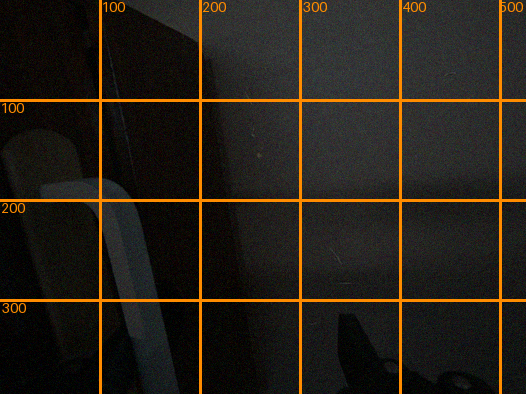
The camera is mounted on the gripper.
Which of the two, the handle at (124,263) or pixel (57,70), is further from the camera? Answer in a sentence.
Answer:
Pixel (57,70) is further.
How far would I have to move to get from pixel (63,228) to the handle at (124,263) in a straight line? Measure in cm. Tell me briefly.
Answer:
Around 3.5 cm.
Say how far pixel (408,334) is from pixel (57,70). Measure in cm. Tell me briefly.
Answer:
About 28.3 cm.
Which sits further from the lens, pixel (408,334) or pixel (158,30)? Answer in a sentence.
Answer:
The farther one is pixel (408,334).
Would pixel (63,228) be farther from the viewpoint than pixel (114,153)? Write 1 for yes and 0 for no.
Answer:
0
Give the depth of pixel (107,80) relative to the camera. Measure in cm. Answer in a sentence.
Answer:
It's about 15.2 cm away.
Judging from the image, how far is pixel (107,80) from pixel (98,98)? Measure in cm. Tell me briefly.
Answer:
1.0 cm or so.
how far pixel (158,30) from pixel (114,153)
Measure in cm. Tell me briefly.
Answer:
About 8.7 cm, straight-line.
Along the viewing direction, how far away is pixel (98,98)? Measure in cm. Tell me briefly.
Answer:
Depth: 15.1 cm.
